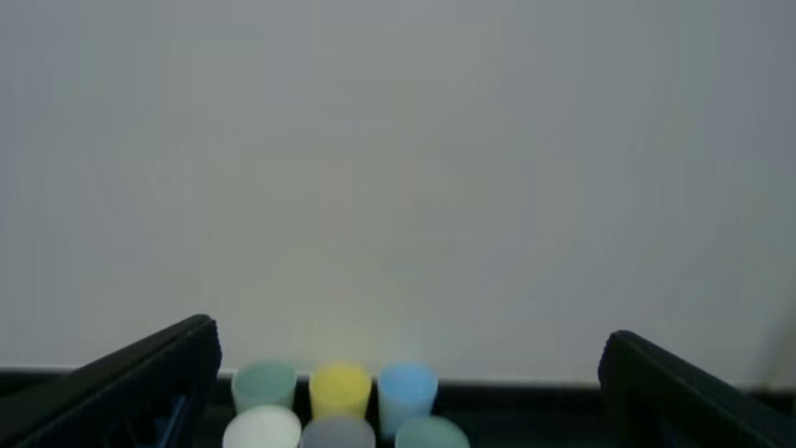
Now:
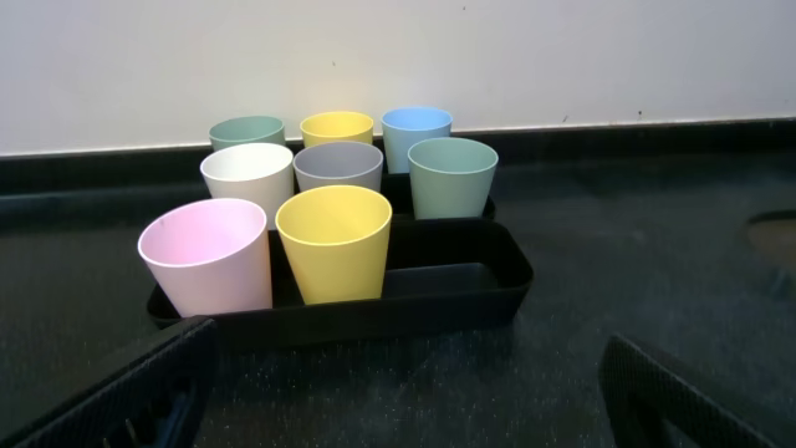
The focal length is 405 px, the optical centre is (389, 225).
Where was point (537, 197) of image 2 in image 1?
out of view
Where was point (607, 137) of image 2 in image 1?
[573, 395]
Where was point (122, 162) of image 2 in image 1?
hidden
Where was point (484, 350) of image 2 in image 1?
out of view
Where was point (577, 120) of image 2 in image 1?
[547, 378]
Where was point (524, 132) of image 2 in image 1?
[500, 389]
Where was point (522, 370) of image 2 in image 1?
out of view
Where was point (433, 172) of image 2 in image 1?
out of view
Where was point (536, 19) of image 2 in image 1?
[510, 305]
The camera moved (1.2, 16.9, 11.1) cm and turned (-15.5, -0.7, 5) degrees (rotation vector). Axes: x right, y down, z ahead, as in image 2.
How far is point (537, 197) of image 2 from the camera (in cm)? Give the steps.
Match in image 1: out of view, so can't triangulate
Depth ≈ 45.6 cm
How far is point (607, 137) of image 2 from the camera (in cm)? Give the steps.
Match in image 1: (573, 395)
Lens distortion: small
Without the rotation = (573, 395) rotated by (15.5, 0.7, -5) degrees = (575, 262)
Parallax in y = 262 - 137 = 125 px
Pixels from centre = 262 - 225 = 37 px
Depth = (focal length × move down - pixels from centre × move ahead) / parallax = (405 × 16.9 - 37 × 11.1) / 125 = (6844.5 - 410.7) / 125 = 6433.8 / 125 = 51.5 cm
